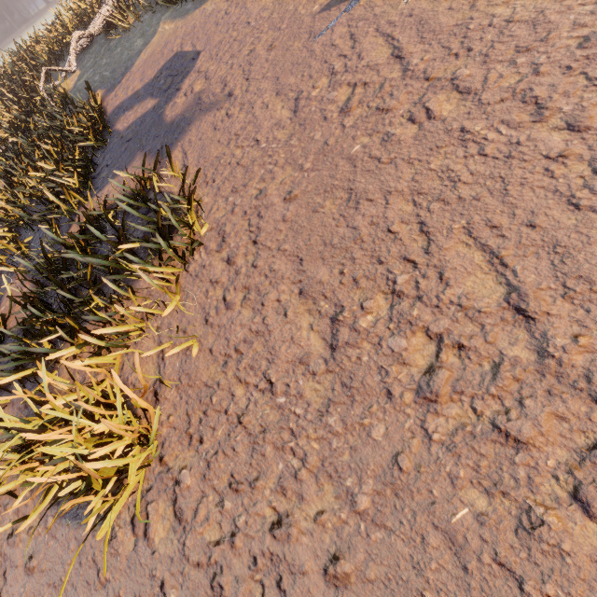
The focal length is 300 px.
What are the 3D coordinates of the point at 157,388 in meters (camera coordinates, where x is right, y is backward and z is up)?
(-2.24, -4.73, -1.43)

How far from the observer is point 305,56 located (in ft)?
22.0

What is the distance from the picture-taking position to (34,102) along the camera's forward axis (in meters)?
13.9

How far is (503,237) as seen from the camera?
3477mm

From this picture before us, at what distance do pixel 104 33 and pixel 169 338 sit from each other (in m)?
17.2

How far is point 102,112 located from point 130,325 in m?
10.1

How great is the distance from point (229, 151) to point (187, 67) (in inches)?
199

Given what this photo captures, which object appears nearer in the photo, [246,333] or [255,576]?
[255,576]

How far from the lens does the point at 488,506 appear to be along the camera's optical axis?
8.69 ft

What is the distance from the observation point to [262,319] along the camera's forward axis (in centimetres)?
443

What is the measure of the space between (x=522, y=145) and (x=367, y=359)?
133 inches

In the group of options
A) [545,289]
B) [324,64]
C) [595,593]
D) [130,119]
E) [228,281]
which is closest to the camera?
[595,593]

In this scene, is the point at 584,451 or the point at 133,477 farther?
the point at 133,477

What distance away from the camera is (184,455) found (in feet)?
13.3

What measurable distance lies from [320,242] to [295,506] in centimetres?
340

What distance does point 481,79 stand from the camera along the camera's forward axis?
174 inches

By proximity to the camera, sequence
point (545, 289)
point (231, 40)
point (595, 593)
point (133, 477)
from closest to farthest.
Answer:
point (595, 593) → point (545, 289) → point (133, 477) → point (231, 40)

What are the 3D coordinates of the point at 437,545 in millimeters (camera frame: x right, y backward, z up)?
(1249, -2691, -2225)

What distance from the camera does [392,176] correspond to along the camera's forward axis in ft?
14.6

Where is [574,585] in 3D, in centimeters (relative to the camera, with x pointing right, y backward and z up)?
(211, -229, -220)

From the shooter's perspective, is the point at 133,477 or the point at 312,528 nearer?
the point at 312,528

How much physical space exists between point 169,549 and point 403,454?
10.4 ft

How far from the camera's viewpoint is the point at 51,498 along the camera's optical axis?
479 centimetres
